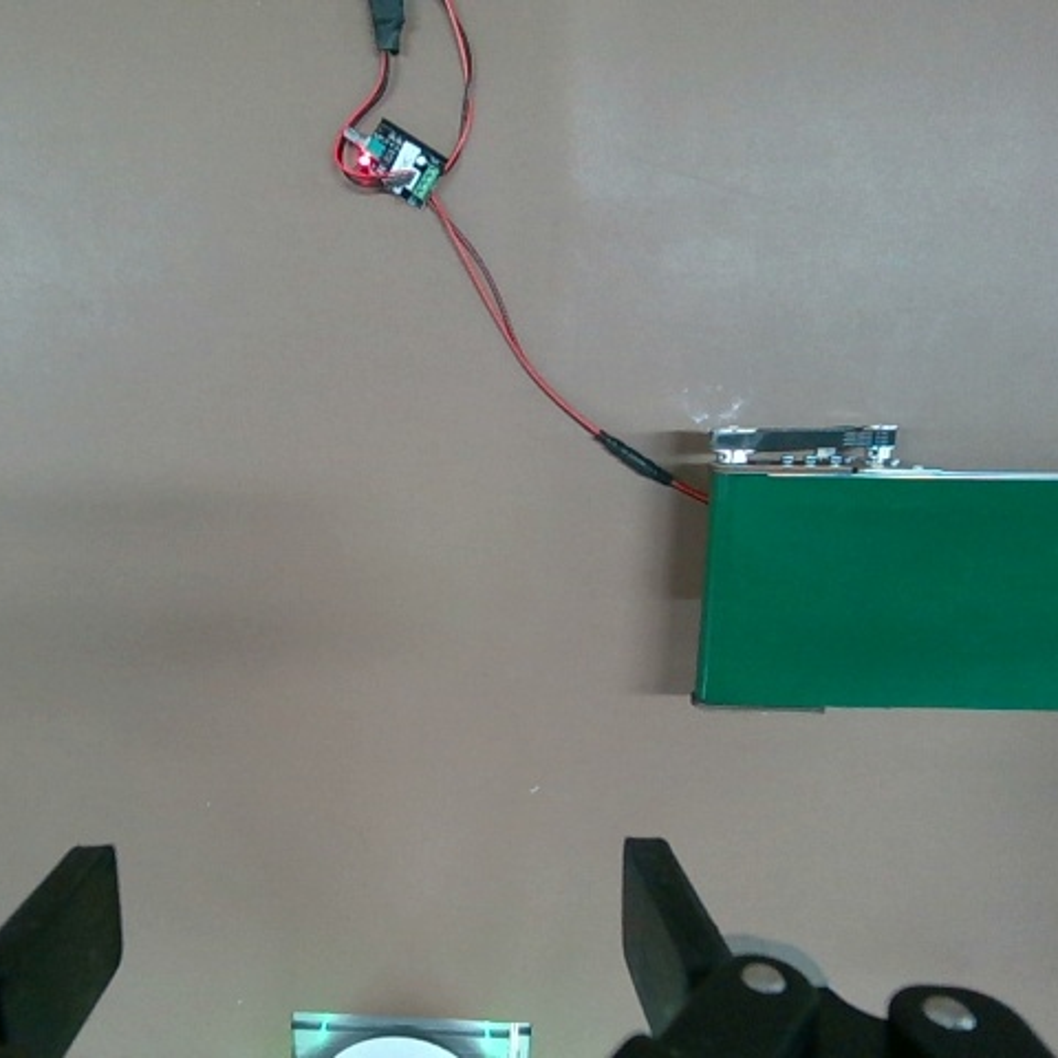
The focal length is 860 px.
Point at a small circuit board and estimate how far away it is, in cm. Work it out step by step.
Position in the image: (411, 166)
Edges: (369, 143), (434, 185)
Span in the image = √((434 − 369)² + (185 − 143)²) = 77 px
Actual span ≈ 4.8 cm
Distance = focal length × actual span ÷ span in the image = 860 × 4.8 ÷ 77 = 53.6 cm
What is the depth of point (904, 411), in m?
0.563
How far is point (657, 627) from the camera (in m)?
0.606
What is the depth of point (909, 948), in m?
0.653
